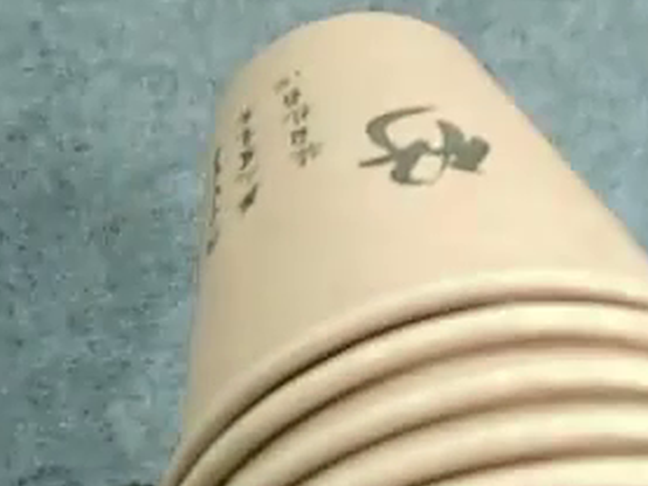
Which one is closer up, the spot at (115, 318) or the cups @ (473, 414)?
cups @ (473, 414)
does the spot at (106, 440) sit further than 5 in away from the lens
Yes.
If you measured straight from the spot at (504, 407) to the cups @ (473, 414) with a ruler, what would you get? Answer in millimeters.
3
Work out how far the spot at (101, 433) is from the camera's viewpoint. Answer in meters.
0.263
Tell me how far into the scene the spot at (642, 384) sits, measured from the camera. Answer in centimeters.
9.8
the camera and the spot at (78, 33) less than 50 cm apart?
Yes.
